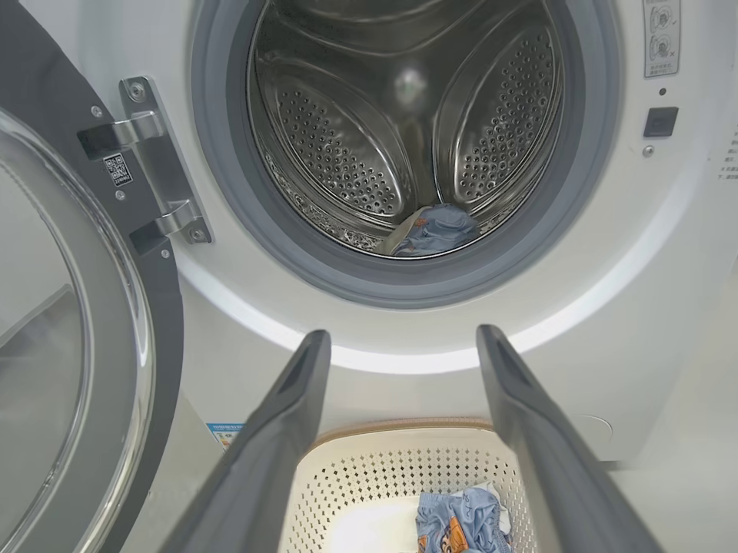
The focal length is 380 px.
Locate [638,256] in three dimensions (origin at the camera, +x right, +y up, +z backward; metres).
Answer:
(0.254, 0.019, -0.339)

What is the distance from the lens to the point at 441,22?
56.8 centimetres

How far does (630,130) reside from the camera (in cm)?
28.3

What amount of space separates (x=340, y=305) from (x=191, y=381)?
22.1 centimetres

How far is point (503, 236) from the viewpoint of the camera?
1.185 ft

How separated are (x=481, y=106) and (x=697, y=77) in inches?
16.00

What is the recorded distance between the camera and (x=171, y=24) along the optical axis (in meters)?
0.287

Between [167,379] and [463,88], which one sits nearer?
[167,379]

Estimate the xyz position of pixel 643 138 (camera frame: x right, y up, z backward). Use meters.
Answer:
(0.214, 0.108, -0.282)

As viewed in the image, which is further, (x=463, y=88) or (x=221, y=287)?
(x=463, y=88)

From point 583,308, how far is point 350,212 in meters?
0.493

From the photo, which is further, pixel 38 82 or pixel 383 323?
pixel 383 323

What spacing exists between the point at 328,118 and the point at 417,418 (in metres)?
0.521

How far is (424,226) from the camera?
1.688ft

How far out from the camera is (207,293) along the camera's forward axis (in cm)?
40.3

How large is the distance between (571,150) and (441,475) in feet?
1.440

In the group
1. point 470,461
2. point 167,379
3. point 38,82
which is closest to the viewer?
point 38,82

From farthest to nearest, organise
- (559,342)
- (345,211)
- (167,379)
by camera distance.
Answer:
(345,211) > (559,342) > (167,379)

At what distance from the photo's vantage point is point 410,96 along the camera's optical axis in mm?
626

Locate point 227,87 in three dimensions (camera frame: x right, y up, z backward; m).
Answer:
(-0.111, 0.150, -0.312)

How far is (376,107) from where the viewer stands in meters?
0.647

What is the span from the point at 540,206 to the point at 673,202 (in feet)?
0.356

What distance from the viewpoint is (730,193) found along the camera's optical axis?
291 millimetres
